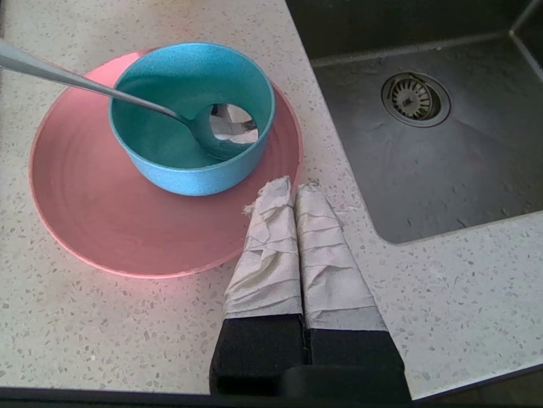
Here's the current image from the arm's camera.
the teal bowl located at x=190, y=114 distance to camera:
29.6 cm
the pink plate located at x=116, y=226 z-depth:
25.8 cm
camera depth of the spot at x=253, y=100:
28.1 cm
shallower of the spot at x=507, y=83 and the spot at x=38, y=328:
the spot at x=38, y=328
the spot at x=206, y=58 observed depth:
28.8 cm
